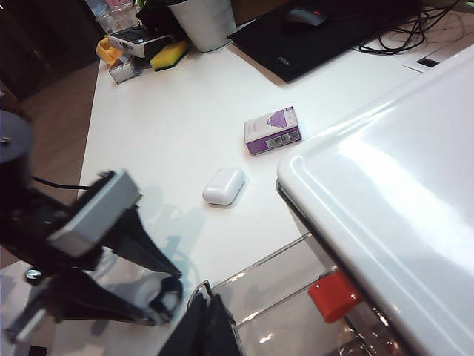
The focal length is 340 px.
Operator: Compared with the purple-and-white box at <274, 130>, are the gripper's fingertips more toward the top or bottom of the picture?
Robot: bottom
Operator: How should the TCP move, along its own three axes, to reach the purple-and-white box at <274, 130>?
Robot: 4.6 centimetres to the right, 10.0 centimetres down, 35.5 centimetres forward
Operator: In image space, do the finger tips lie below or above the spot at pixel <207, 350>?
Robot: above
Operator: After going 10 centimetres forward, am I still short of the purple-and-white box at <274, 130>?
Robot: yes
